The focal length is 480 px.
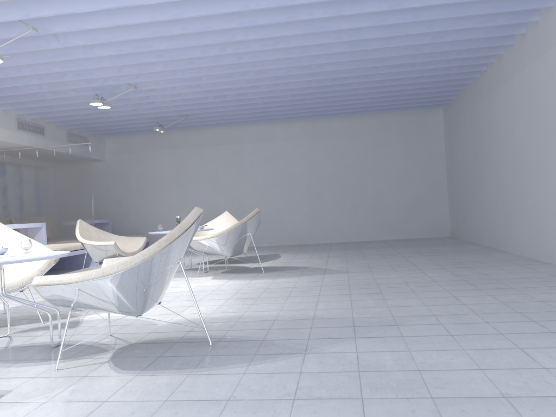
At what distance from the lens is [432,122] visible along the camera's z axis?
9469 millimetres

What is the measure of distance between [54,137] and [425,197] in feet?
22.9

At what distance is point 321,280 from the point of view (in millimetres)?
4726

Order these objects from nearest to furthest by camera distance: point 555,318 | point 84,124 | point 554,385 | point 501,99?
point 554,385, point 555,318, point 501,99, point 84,124

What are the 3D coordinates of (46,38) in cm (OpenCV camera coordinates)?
(-229, -168, 476)

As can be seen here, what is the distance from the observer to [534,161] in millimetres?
5192

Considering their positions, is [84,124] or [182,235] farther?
[84,124]

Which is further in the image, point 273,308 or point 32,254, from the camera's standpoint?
point 273,308

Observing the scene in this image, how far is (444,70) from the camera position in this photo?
6638mm

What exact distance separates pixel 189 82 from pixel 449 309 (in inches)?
181

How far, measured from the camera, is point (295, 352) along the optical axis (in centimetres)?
239

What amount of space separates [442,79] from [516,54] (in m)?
1.52

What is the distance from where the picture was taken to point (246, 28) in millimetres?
4861

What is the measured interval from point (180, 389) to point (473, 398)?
44.4 inches

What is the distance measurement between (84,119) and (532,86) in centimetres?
694

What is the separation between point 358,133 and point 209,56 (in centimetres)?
470

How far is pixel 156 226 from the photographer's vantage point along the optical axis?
33.5ft

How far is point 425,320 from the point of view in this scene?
2871mm

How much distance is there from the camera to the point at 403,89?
24.3ft

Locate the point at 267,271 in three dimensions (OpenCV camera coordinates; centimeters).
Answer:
(-13, 75, 572)

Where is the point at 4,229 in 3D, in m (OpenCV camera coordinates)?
(-2.24, 0.18, 3.93)

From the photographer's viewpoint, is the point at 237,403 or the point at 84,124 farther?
the point at 84,124

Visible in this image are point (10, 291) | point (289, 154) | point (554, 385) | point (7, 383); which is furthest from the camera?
point (289, 154)
